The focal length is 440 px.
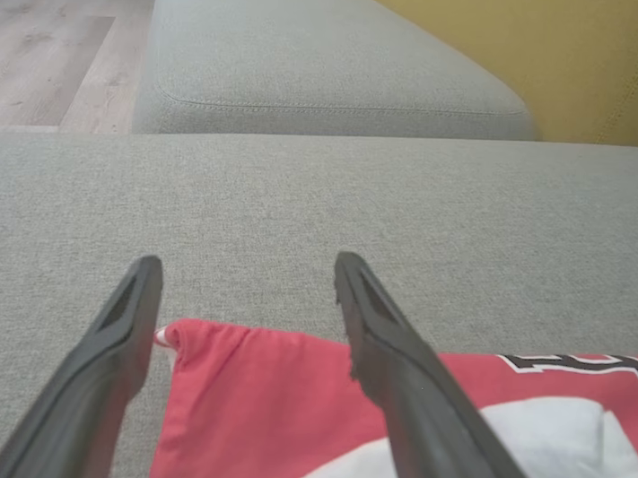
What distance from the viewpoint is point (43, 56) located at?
1443 millimetres

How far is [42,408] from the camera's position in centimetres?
6.0

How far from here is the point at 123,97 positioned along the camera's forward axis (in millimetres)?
1265

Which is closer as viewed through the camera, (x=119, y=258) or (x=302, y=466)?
(x=302, y=466)

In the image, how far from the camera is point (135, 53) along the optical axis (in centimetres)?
160.1

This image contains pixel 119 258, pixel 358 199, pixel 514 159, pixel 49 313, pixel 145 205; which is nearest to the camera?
pixel 49 313

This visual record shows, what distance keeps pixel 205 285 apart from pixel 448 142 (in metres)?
0.30

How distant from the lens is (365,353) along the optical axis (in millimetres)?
86

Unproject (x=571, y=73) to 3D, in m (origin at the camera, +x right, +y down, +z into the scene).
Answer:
(0.350, -0.234, 0.663)

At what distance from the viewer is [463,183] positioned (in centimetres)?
34.4

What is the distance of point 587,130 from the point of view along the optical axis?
0.66 m

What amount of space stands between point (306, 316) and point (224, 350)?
73 mm

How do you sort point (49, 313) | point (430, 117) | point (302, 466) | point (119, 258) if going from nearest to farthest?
point (302, 466) < point (49, 313) < point (119, 258) < point (430, 117)

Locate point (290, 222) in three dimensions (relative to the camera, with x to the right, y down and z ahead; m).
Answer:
(-0.018, -0.010, 0.267)

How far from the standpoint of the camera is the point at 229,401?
14.0 centimetres

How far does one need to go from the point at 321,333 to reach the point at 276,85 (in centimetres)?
42.1

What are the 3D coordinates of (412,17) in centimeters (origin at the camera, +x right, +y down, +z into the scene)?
(21.8, -52.6, 106.9)

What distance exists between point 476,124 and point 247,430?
57.7 cm

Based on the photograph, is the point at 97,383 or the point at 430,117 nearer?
the point at 97,383

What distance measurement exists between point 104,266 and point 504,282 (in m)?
0.21

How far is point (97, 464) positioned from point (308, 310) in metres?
0.15

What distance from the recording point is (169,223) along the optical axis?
0.25 m
